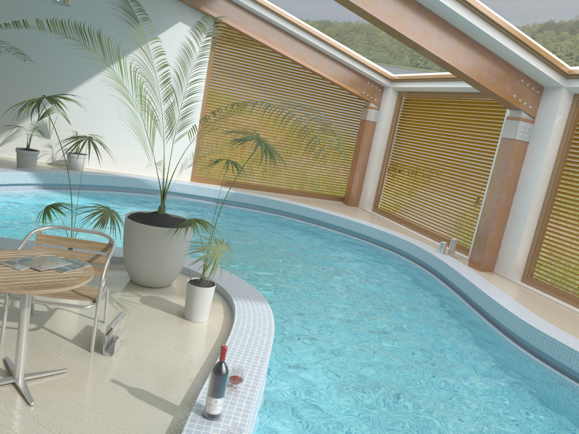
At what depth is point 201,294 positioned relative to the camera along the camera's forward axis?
4225 millimetres

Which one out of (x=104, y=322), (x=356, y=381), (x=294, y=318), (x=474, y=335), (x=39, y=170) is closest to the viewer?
(x=104, y=322)

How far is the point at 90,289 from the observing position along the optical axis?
12.0 ft

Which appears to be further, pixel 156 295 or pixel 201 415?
pixel 156 295

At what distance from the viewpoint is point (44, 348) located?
3.42 metres

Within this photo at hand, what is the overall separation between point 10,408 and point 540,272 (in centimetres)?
1495

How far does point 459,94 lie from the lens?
10.0 meters

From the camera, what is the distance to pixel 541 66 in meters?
7.24

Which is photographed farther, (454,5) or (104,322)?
(454,5)

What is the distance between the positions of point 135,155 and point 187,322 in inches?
303

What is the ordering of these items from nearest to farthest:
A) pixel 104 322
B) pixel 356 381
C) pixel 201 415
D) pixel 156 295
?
pixel 201 415, pixel 104 322, pixel 356 381, pixel 156 295

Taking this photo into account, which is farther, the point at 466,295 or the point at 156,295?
the point at 466,295

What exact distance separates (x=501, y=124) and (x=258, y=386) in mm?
7761

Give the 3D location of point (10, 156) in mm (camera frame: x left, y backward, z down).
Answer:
(5751, -10334, -1241)

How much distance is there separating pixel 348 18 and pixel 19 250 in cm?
1647

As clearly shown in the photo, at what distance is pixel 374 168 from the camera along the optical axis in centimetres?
1244

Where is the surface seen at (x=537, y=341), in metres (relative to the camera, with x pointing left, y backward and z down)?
(-2.77, -5.61, 1.39)

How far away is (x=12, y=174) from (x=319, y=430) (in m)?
7.50

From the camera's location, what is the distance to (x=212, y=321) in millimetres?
4363

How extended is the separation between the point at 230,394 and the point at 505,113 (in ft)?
23.9

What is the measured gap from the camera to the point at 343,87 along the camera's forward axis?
12.1m

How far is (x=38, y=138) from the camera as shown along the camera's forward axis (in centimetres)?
1042

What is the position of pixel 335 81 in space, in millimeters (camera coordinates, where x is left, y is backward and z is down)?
(-1096, -11922, -3220)
